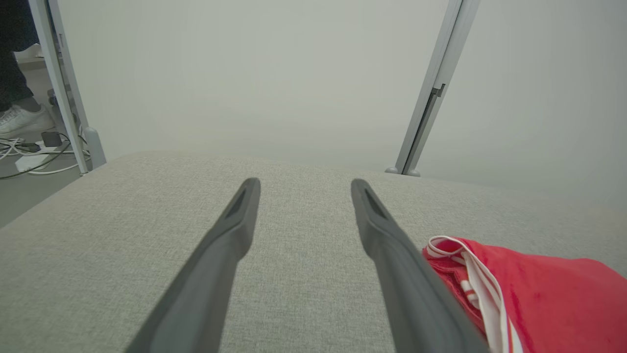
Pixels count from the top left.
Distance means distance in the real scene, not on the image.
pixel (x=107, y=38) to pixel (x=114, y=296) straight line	72.6 cm
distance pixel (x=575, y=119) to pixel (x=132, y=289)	102.8 cm
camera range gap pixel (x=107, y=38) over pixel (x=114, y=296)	41.9 cm
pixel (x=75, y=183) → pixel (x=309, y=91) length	51.7 cm
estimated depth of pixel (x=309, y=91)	65.1 cm
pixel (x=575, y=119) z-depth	63.7 cm
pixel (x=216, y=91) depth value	66.2 cm
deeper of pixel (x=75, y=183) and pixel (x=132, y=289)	Pixel (x=75, y=183)
